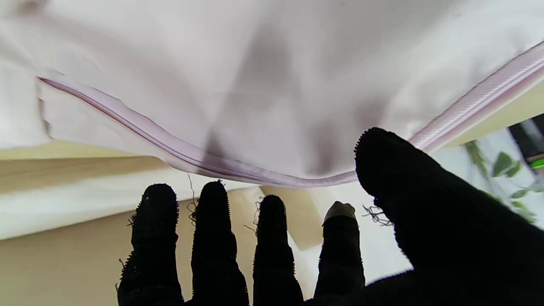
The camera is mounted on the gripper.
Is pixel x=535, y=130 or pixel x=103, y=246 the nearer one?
Pixel x=103, y=246
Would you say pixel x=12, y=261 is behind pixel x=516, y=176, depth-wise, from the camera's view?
No
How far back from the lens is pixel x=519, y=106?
Approximately 49.9 cm
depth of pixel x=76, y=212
Approximately 26.2 cm
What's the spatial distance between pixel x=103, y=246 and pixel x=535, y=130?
Approximately 298.9 cm
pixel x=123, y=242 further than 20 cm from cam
Yes
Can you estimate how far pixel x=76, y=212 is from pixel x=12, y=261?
Approximately 8.1 cm
